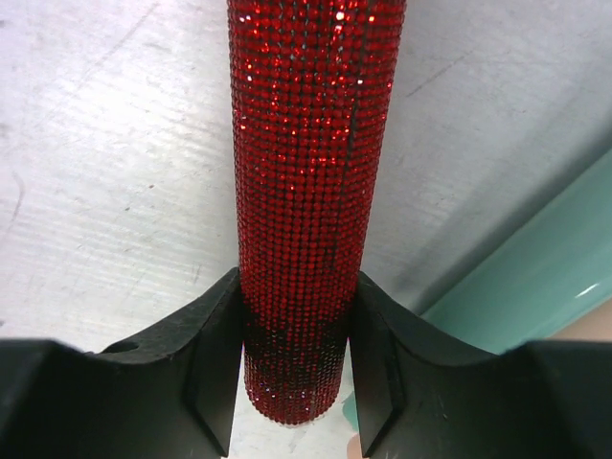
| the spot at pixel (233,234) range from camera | 14.2 cm |
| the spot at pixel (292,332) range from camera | 11.5 cm |
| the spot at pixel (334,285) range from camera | 10.8 cm |
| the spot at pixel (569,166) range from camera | 12.8 cm |
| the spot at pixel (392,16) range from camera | 7.6 cm |
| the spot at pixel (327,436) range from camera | 7.1 cm |
